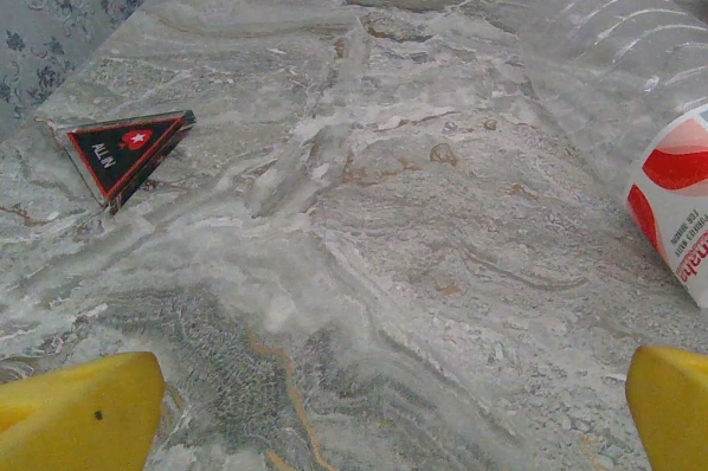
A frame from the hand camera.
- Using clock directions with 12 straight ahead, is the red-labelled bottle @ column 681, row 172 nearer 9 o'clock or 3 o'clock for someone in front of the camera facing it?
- 9 o'clock
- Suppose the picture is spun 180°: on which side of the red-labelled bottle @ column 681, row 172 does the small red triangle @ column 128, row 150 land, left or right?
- Right
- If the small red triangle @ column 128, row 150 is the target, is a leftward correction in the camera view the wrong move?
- No
